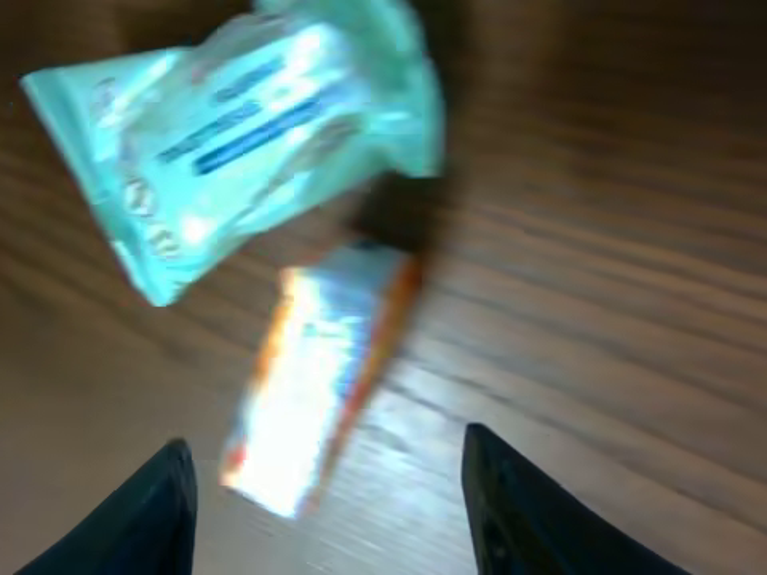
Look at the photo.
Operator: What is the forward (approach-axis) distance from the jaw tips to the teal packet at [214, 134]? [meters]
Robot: roughly 0.066 m
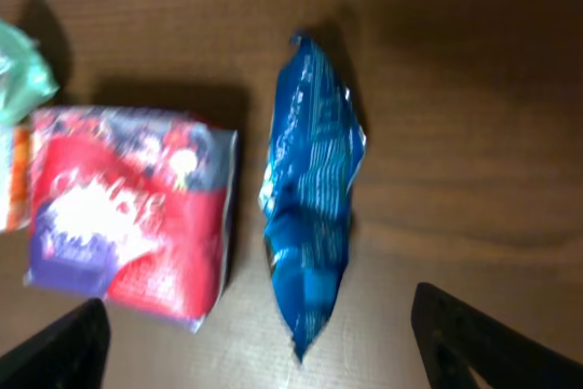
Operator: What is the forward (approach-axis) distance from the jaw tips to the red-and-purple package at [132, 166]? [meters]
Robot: roughly 0.113 m
